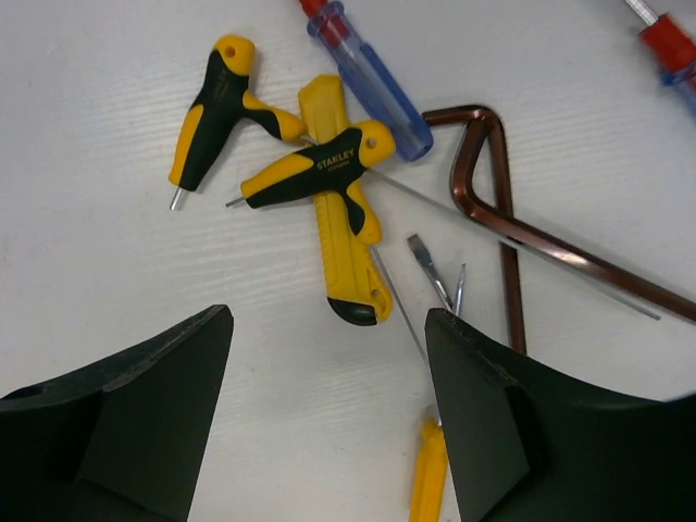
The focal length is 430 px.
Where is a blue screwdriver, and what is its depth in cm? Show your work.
Pixel: (370, 76)
Opposite edges: (348, 87), (383, 63)
Size in pixels = sqrt((383 - 348)**2 + (87 - 63)**2) = 42 px
Real size ~ 2.0 cm
Distance from the camera = focal length * real size / size in pixels = 430 * 2.0 / 42 = 20.5 cm
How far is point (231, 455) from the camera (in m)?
0.251
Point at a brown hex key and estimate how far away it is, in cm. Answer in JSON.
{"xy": [500, 218], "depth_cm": 21.3}
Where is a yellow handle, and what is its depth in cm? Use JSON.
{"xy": [337, 218], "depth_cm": 21.0}
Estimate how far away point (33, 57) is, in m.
0.211
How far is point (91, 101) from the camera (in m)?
0.215
